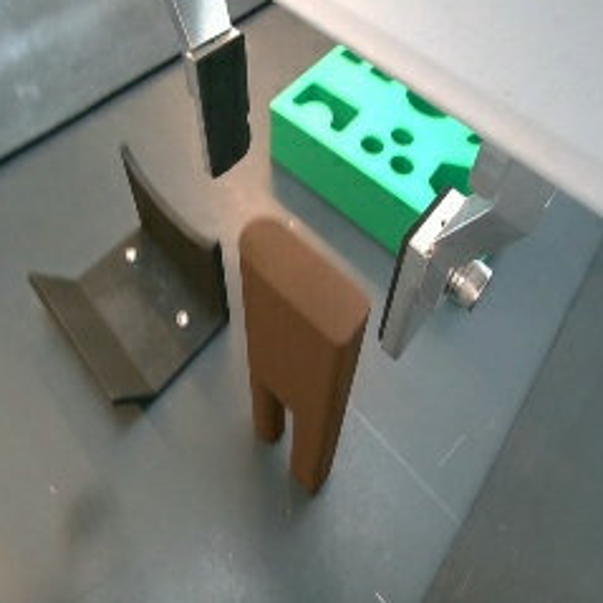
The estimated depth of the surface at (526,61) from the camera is 65 millimeters.
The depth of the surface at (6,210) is 379 millimeters.
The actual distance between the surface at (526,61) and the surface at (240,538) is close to 254 millimeters.
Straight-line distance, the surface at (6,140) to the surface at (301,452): 411 millimeters.
